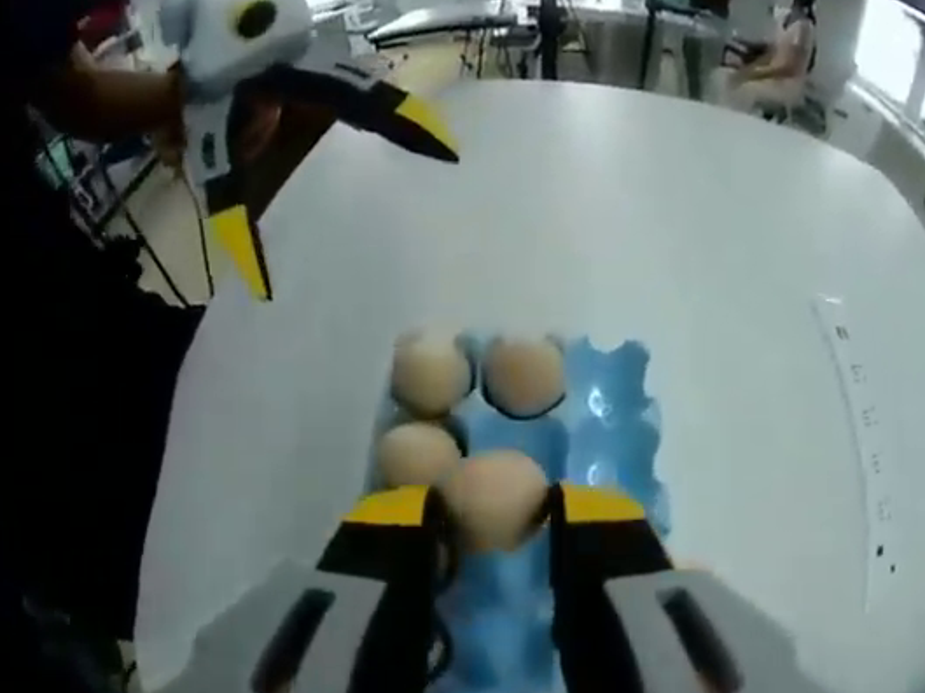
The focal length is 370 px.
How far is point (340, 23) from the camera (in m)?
2.515
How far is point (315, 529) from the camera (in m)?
0.172
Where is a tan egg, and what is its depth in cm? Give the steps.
Location: (521, 371)
Opposite edges: (523, 340), (523, 417)
Span in the image = 417 - 340 = 77 px
True span ≈ 3.8 cm
Depth = focal length × true span / span in the image = 370 × 3.8 / 77 = 18.3 cm
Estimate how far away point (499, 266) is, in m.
0.284
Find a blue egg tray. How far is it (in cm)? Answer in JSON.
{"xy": [600, 438], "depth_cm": 17.7}
